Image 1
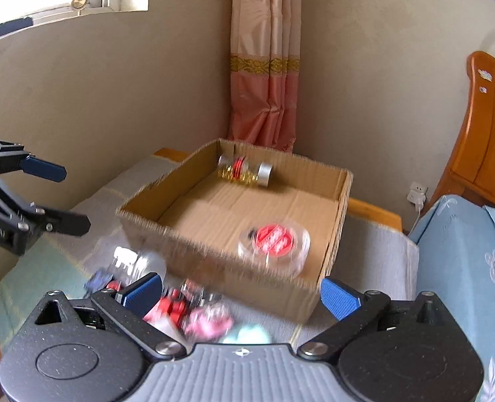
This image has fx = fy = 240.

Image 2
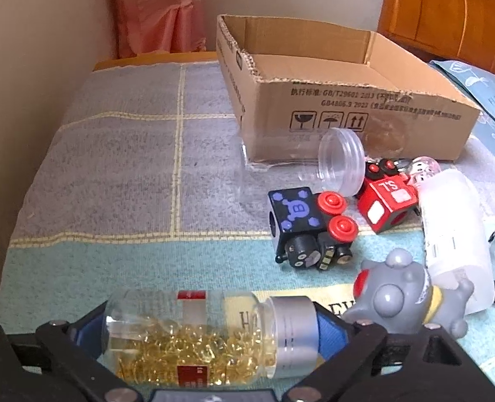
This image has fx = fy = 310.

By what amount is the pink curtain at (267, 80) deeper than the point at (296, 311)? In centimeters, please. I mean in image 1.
51
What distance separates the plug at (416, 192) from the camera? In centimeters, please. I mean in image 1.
96
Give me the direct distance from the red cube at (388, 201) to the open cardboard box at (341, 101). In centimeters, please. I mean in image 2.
8
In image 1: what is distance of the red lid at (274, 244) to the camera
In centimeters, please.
27
